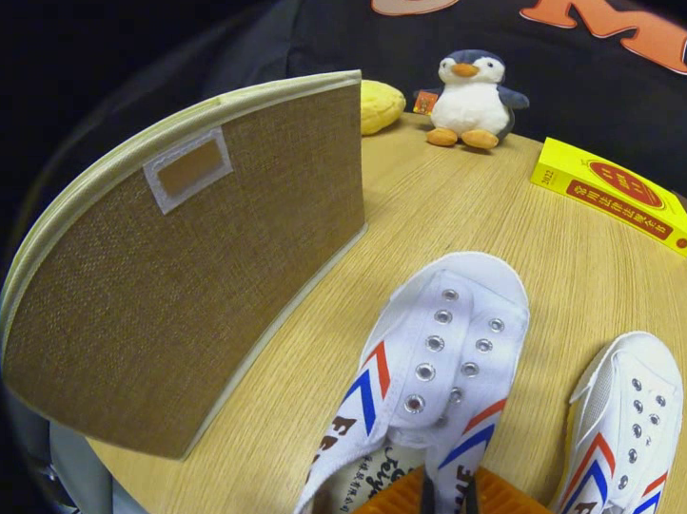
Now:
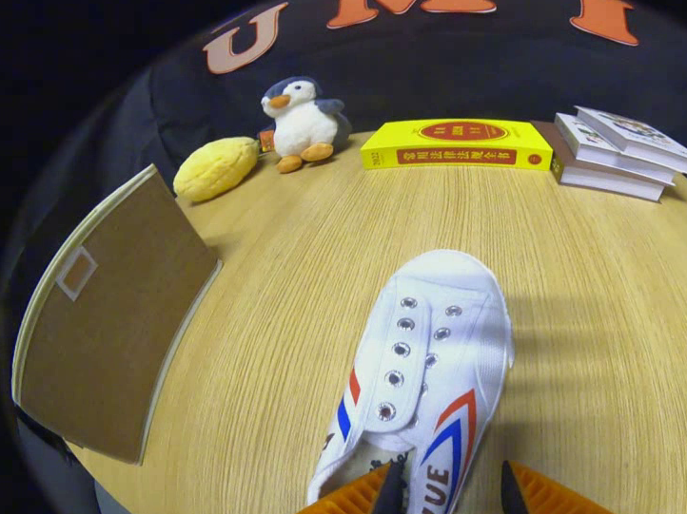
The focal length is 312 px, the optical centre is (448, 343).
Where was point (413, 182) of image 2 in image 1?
[583, 222]
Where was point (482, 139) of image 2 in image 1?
[645, 202]
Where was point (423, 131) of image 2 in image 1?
[591, 167]
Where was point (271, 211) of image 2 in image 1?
[425, 185]
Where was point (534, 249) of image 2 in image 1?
[678, 341]
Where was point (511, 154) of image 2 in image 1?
[667, 230]
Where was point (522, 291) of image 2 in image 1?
hidden
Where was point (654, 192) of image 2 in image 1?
out of view
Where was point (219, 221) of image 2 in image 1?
hidden
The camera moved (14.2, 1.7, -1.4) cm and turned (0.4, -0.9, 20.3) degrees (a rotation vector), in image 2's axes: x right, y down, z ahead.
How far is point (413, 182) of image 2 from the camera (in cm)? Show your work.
Same point in image 1: (583, 222)
Lens distortion: too large to triangulate
Depth ≈ 33.5 cm
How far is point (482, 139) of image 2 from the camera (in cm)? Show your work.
Same point in image 1: (645, 202)
Lens distortion: too large to triangulate
Depth ≈ 33.9 cm
